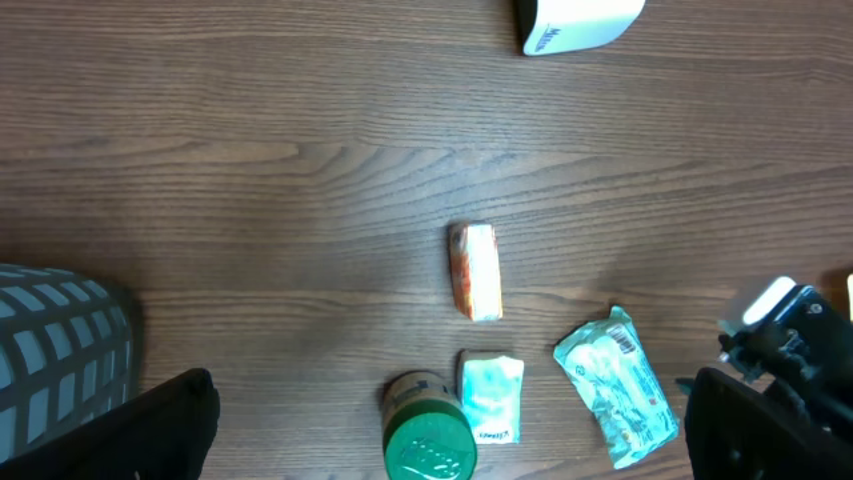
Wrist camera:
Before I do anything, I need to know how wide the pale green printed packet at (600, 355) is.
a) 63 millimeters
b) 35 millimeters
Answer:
a
